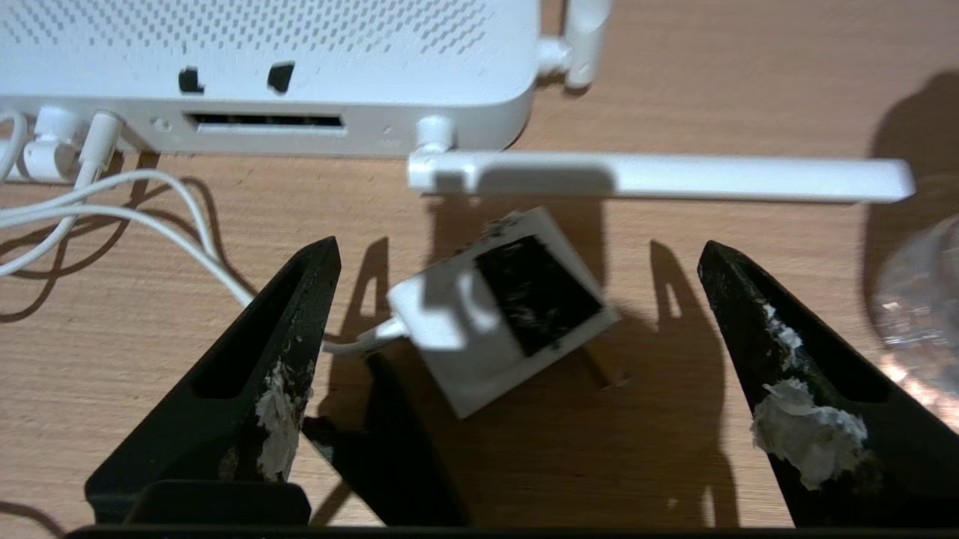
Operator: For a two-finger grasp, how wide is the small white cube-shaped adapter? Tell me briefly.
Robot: Somewhere near 0.055 meters.
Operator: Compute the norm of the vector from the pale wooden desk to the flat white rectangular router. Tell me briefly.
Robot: About 0.107 meters apart.
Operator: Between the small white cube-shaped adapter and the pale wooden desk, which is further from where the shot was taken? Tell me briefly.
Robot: Probably the pale wooden desk.
